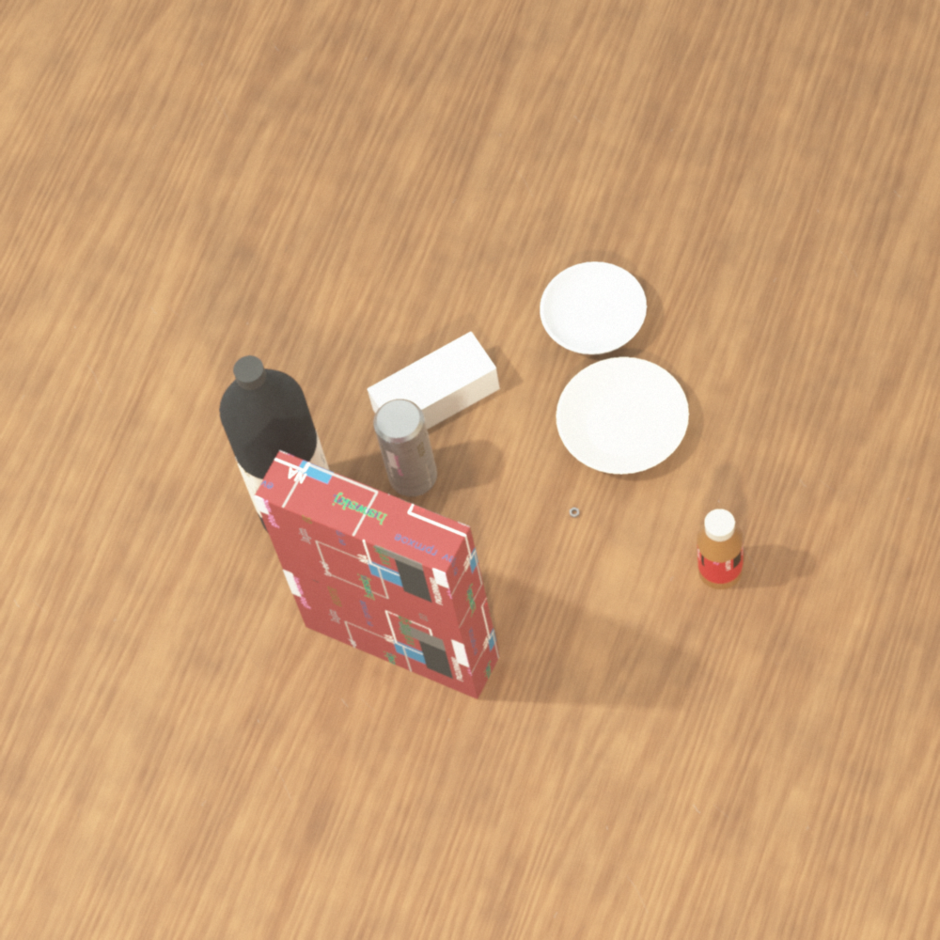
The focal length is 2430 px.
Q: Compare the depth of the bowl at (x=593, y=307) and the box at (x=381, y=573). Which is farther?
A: the bowl
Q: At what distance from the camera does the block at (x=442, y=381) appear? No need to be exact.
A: 2.7m
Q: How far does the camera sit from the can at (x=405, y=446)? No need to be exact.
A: 2.5m
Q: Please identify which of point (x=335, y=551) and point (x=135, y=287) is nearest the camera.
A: point (x=335, y=551)
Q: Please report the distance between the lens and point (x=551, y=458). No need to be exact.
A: 2.6m
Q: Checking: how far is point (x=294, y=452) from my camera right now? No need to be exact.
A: 2.5m
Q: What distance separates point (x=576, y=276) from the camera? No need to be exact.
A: 2.7m
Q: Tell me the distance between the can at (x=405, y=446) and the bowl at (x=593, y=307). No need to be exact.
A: 0.3m
